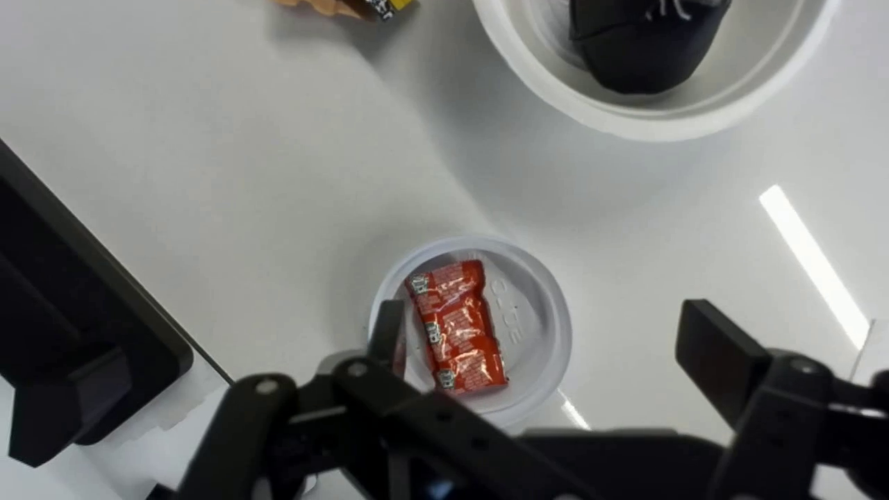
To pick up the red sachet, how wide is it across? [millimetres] 32 mm.
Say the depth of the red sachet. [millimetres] 232 mm.
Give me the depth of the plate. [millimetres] 240 mm.
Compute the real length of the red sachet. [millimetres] 60 mm.
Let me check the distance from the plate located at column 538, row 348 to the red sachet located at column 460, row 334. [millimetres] 39 mm.
